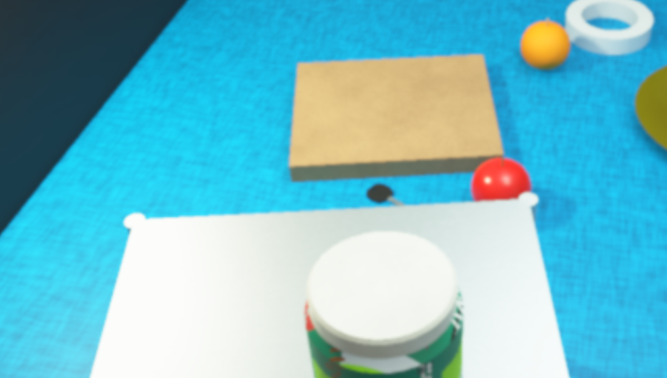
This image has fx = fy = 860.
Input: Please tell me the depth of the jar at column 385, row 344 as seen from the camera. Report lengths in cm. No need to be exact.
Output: ~41 cm
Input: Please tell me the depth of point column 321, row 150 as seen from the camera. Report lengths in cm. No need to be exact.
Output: ~95 cm
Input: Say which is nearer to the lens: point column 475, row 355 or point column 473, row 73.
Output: Point column 475, row 355
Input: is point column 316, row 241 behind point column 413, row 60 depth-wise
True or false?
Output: False
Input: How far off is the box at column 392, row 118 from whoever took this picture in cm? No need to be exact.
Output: ~98 cm
